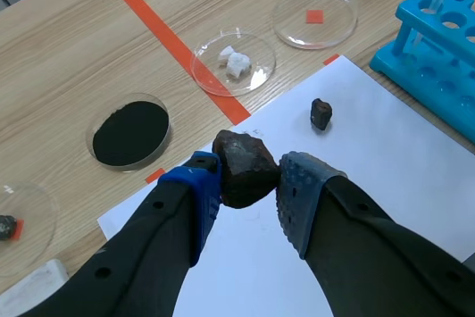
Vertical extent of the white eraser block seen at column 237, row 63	15 mm
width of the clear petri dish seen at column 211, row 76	90 mm
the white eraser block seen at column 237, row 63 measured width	25 mm
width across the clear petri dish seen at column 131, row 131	89 mm
